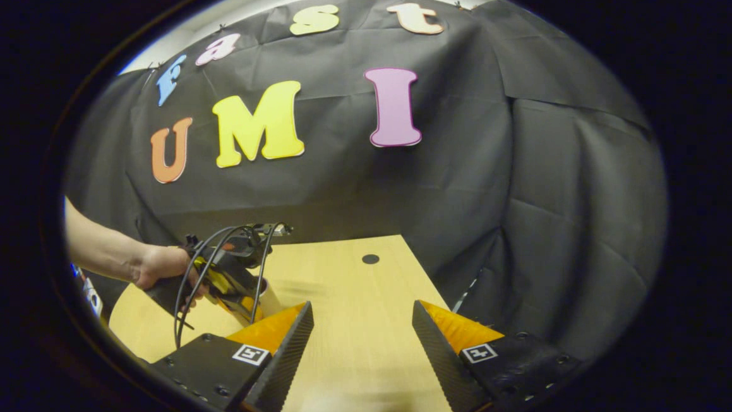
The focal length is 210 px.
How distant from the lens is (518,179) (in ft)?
1.798

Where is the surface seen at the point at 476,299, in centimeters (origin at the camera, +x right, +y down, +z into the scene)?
(51.9, 48.5, 74.7)

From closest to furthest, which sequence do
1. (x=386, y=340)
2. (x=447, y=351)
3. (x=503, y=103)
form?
(x=447, y=351), (x=386, y=340), (x=503, y=103)

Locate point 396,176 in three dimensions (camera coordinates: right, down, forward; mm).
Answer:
(97, -107, 639)

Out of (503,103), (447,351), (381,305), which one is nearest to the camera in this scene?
(447,351)

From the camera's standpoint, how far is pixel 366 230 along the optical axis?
0.714 metres

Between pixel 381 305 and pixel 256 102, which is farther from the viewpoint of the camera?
pixel 256 102

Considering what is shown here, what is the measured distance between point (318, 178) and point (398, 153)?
270 millimetres

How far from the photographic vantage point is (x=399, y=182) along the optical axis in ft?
2.123

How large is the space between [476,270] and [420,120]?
710 millimetres

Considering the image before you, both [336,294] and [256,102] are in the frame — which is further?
[256,102]

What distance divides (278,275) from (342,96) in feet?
2.130

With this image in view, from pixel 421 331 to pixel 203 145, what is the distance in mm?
891

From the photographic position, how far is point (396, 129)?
571 mm

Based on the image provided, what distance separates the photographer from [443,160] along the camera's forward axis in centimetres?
61.0

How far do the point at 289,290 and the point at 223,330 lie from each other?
0.221 m

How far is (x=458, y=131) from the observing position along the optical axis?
1.883 feet

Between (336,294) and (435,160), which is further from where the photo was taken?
(435,160)

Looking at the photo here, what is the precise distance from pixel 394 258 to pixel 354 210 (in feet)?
0.740

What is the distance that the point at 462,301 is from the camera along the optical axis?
2.758 feet

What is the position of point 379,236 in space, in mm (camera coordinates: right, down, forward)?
(51, 127, 732)

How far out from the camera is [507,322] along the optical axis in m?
0.528

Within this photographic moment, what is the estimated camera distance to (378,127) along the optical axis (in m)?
0.572
